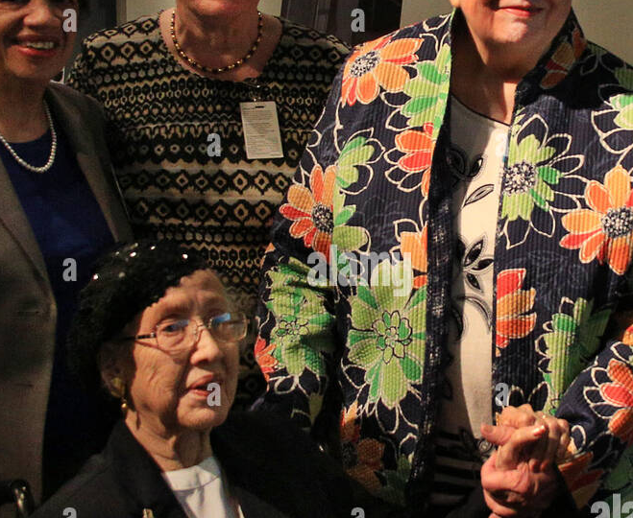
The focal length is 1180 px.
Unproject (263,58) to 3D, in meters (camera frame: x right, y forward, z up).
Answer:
(-0.09, 2.05, 0.34)

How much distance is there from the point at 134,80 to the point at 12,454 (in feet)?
2.22

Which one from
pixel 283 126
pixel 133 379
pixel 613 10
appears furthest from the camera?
pixel 613 10

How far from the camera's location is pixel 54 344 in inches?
67.1

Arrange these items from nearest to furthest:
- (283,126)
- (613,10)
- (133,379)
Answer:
(133,379)
(283,126)
(613,10)

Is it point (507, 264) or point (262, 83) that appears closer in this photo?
point (507, 264)

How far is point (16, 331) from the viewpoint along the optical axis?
170cm

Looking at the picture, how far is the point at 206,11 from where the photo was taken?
6.38 feet

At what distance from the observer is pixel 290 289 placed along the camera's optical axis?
180 centimetres

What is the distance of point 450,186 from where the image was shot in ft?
5.55

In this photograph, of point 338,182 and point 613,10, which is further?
point 613,10

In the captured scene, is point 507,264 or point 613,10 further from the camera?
point 613,10

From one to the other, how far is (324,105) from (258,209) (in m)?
0.21

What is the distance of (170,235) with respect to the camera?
198 centimetres

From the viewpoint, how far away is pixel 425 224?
1.66 meters

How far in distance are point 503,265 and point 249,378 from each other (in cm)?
50

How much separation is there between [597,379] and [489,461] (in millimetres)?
191

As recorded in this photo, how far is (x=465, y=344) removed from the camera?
1684mm

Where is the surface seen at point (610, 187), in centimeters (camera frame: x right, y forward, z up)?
(41, 163, 10)

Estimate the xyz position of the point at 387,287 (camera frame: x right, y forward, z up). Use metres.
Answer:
(0.10, 1.70, -0.04)

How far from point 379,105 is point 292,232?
9.4 inches

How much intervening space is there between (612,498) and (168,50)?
3.42ft

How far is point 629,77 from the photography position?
1.71 meters
